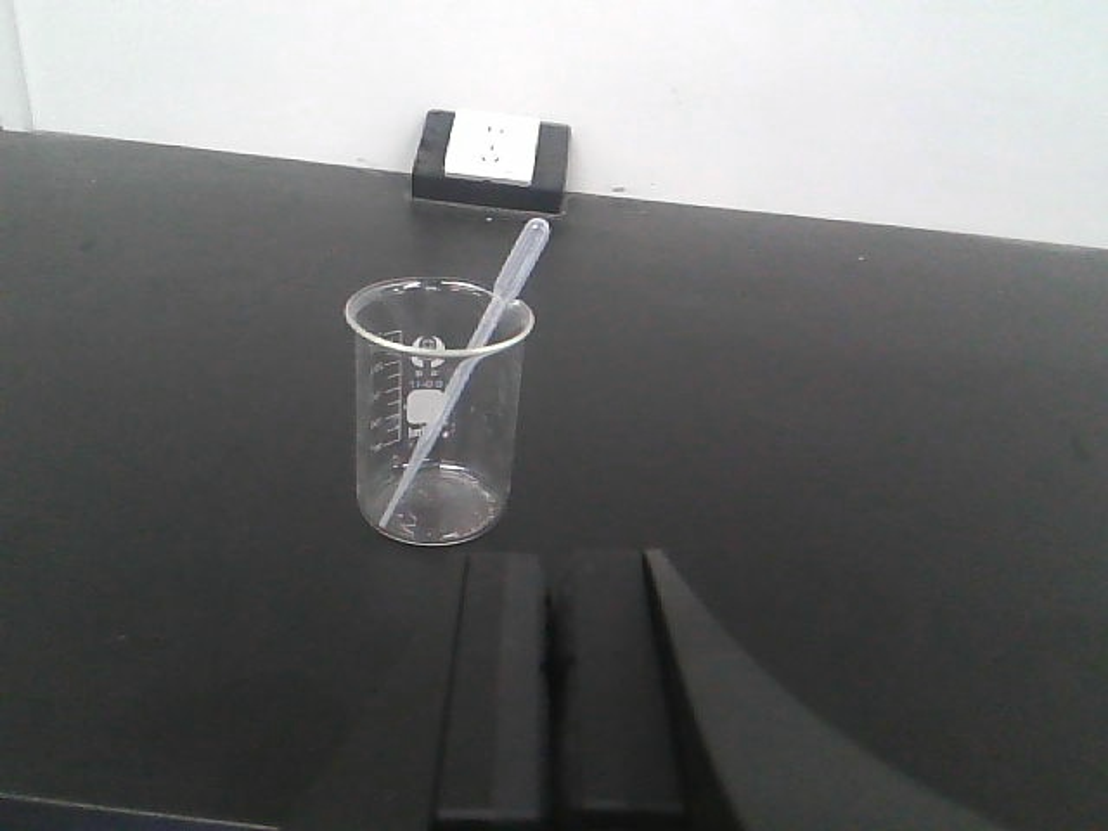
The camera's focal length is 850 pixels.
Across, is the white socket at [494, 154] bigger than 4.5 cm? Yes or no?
yes
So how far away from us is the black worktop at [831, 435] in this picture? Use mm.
489 mm
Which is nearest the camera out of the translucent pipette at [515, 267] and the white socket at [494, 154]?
the translucent pipette
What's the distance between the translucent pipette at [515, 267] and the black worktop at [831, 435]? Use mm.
224 mm
